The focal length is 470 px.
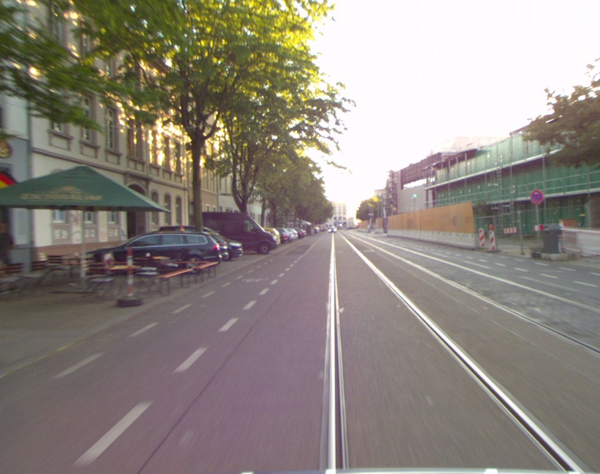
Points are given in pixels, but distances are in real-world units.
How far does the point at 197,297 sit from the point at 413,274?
668 centimetres

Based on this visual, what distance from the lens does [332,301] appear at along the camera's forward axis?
10.4m

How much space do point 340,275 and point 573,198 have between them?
21.9 m

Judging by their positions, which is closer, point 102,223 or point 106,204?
point 106,204

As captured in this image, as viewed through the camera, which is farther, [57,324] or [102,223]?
[102,223]

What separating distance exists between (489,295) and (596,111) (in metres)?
12.7

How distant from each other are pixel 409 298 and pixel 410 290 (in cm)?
123

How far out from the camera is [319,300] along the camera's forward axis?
10613 millimetres

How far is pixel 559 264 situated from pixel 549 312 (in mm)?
10581

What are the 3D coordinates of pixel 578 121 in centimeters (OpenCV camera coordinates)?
(1173, -484, 1913)

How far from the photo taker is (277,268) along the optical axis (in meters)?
19.4

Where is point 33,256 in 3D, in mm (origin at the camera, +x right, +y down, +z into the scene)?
(-9281, 677, 17373)

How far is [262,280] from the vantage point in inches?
599

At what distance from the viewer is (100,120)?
2235 centimetres

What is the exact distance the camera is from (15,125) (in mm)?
16596

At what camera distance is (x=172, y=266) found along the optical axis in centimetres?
1515

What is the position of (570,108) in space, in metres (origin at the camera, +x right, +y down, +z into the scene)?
(11.65, -5.53, 19.58)

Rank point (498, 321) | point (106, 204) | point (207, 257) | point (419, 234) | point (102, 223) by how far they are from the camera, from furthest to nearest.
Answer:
point (419, 234)
point (102, 223)
point (207, 257)
point (106, 204)
point (498, 321)

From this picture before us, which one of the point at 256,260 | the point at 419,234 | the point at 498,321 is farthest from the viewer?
the point at 419,234

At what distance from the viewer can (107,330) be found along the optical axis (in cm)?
851

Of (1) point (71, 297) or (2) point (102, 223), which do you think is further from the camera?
(2) point (102, 223)

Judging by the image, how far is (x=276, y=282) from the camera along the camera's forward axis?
47.0ft

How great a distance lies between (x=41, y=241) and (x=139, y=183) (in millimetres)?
9299
